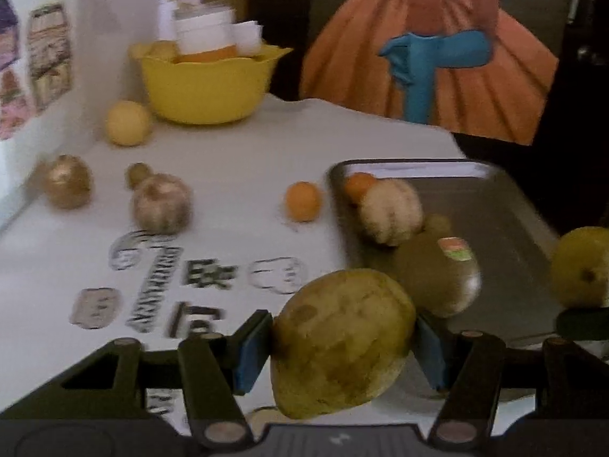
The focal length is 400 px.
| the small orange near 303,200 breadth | 3.1 centimeters |
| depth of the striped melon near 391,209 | 30.8 centimeters |
